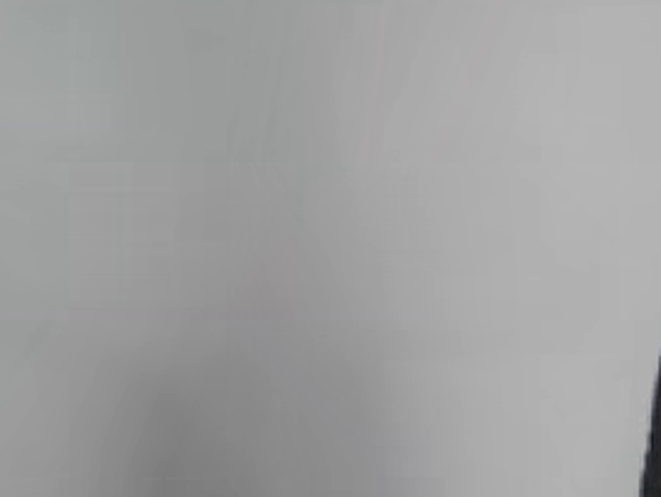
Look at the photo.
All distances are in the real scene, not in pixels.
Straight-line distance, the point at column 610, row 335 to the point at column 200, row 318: 9.6cm.
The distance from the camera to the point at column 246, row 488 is 32.7cm.
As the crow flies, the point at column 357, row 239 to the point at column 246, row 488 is 7.7cm.
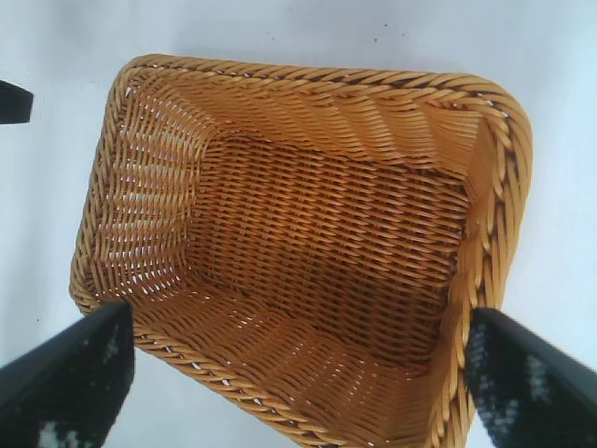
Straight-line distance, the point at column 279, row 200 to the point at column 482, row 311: 24.8cm.
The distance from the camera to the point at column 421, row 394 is 24.9cm.
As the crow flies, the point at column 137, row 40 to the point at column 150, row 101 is 15.1cm.
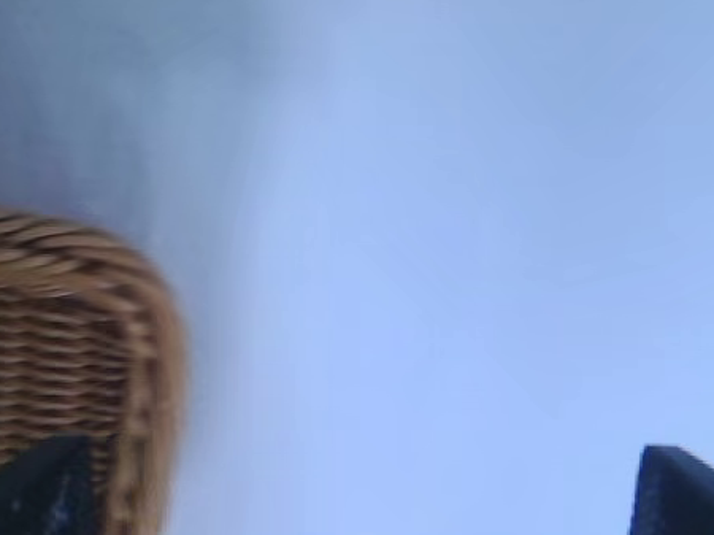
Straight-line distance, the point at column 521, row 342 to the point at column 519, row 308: 1.2cm.
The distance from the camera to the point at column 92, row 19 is 28.1cm.
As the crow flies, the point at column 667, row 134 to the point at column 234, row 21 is 15.4cm.
